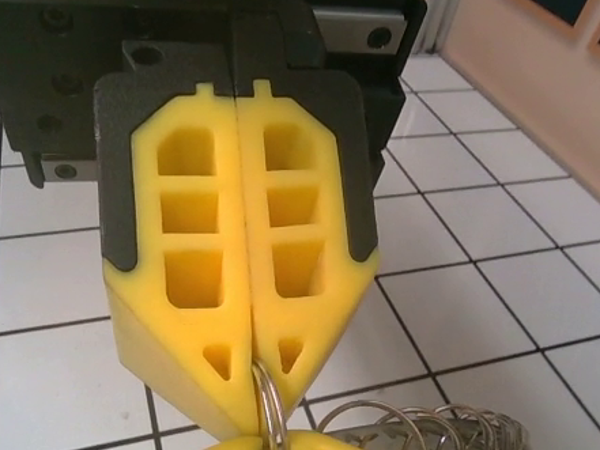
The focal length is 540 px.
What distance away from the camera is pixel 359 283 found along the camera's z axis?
101 millimetres

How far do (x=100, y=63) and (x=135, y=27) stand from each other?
0.038 feet

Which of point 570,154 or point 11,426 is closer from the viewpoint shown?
point 11,426

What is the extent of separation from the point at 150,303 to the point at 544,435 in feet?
1.199

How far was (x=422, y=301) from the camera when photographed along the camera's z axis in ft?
1.470

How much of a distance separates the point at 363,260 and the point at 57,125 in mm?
81

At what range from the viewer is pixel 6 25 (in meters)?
0.107

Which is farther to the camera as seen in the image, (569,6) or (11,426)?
(569,6)

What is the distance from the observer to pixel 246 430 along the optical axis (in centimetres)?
8.9

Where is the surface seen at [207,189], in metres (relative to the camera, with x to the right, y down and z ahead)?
(-0.017, -0.006, 0.097)

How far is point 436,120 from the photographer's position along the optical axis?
68.5cm

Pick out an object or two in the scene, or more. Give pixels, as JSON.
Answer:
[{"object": "keyring", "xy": [267, 403]}]

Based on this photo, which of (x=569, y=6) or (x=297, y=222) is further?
(x=569, y=6)

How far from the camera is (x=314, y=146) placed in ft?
0.352

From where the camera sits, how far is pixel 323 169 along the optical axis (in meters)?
0.106

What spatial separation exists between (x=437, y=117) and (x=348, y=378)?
0.419m

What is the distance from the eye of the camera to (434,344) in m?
0.415

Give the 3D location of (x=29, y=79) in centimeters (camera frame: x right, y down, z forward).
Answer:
(-6.0, -3.2, 11.6)
